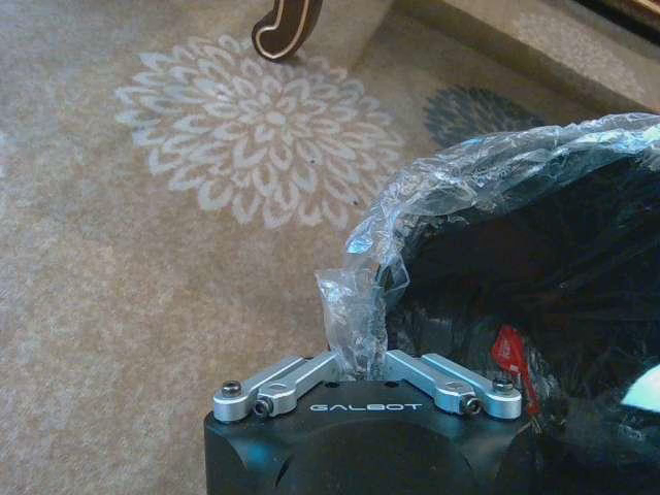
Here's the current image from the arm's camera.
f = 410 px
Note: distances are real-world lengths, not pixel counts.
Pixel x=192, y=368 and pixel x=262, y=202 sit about 9.5 in from each other.
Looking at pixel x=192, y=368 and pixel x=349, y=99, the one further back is pixel x=349, y=99.
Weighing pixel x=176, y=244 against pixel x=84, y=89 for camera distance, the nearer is pixel x=176, y=244.
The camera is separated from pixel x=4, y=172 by 18.4 in.
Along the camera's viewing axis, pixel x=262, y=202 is 22.0 in out.
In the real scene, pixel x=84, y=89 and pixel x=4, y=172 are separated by 6.9 in, point to point.
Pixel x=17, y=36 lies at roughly 22.9 in from the camera.
